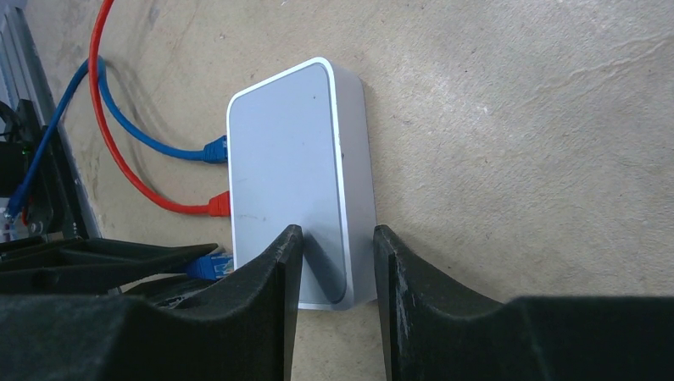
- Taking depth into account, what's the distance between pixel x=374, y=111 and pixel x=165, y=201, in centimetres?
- 16.3 cm
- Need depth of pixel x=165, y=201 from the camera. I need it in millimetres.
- 248 mm
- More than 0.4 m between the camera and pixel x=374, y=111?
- no
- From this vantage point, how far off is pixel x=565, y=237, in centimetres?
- 11.5 cm
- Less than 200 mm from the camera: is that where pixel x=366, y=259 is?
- yes
